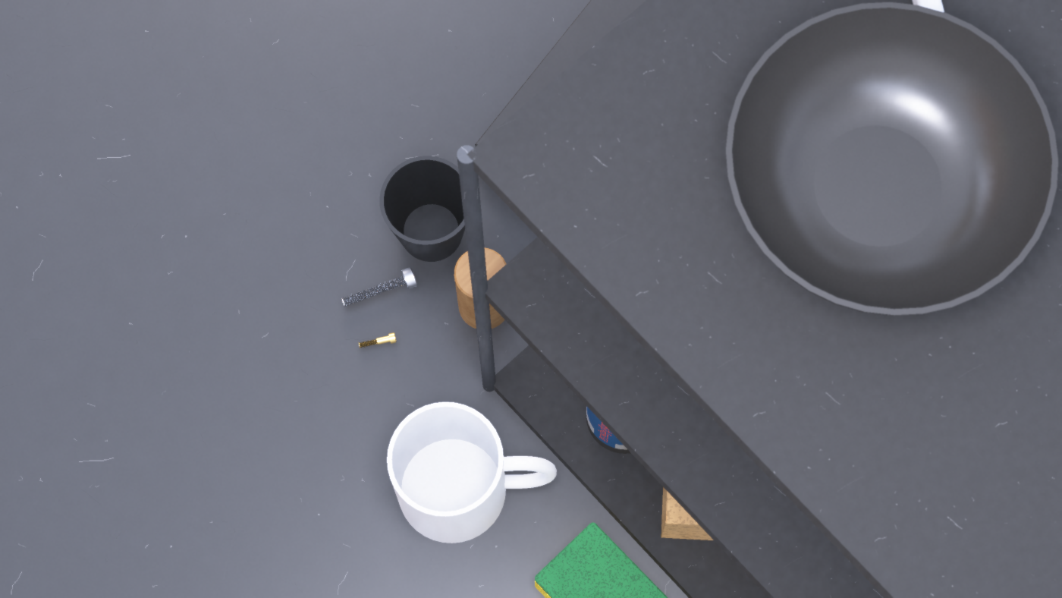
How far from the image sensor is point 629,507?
153.1 centimetres

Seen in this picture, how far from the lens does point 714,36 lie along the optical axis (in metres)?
1.108

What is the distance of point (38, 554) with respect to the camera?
1.539 m

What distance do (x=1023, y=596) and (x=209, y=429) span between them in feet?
2.355

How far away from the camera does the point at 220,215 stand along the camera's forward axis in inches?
63.36

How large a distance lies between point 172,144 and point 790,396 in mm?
718

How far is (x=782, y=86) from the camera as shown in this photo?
1.073 m

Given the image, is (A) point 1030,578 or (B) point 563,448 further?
(B) point 563,448

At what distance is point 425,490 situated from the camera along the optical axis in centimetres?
154.6

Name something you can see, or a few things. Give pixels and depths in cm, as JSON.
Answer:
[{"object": "bolt", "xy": [379, 341], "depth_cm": 157.5}, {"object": "cup", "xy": [424, 207], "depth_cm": 160.6}]

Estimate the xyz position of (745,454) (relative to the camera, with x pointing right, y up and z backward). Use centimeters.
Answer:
(13.1, -9.5, -129.4)

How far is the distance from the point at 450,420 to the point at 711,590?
222 mm

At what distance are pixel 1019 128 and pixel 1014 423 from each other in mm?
147

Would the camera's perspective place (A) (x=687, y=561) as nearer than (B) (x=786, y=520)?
No

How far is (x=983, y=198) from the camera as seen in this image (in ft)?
3.514

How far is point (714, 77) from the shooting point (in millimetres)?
1102

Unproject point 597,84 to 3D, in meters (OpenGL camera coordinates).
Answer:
(0.034, 0.111, -1.101)

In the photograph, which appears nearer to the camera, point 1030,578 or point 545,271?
point 1030,578
